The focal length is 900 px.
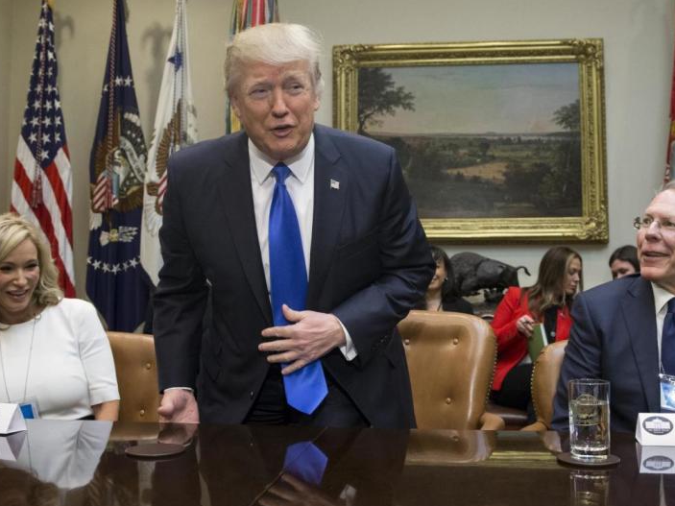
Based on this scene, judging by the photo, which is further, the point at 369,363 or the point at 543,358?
the point at 543,358

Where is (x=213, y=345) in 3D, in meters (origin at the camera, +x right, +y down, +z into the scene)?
(-0.32, 0.24, 2.32)

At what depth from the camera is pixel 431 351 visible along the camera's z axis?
2.91 metres

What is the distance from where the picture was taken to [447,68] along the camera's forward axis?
253 inches

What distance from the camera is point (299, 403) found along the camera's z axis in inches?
82.8

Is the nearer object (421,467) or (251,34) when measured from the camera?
(421,467)

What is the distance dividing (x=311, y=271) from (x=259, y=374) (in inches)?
11.0

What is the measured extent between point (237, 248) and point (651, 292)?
1161 millimetres

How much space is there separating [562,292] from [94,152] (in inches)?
133

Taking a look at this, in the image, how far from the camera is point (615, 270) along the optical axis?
222 inches

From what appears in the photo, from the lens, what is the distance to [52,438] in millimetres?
1800

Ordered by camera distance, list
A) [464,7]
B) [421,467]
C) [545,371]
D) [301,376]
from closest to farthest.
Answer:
[421,467], [301,376], [545,371], [464,7]

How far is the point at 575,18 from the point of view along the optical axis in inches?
249

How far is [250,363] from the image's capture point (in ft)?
7.23

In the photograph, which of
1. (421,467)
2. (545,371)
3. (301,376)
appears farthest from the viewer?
(545,371)

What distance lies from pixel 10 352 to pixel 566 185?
433 centimetres

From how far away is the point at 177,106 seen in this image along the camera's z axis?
6.20 m

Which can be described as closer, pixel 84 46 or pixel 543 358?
pixel 543 358

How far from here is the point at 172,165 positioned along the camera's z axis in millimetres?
2379

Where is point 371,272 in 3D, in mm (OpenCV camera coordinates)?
(87, 49, 2312)

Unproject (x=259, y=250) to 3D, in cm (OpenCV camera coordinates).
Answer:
(-19, -1, 222)

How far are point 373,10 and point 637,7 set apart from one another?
188 cm

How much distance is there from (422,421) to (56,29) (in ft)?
17.2
